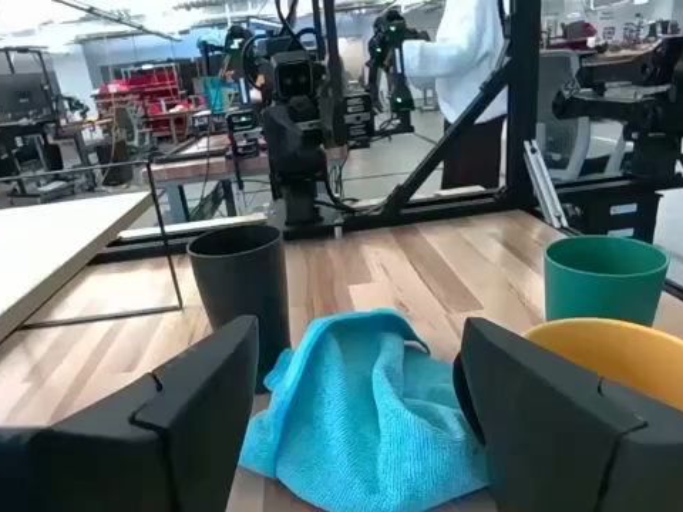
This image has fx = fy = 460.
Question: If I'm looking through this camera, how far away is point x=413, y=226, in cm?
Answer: It's roughly 78.3 centimetres from the lens.

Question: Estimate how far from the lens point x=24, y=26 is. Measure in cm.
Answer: 396.2 centimetres from the camera.

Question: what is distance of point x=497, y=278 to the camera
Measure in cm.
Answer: 56.4 centimetres.

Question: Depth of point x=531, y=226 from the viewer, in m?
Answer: I'd estimate 0.720 metres.

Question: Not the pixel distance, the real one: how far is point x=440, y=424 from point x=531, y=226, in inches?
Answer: Close to 20.1 inches.

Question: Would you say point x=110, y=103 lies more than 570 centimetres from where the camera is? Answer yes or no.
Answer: No.

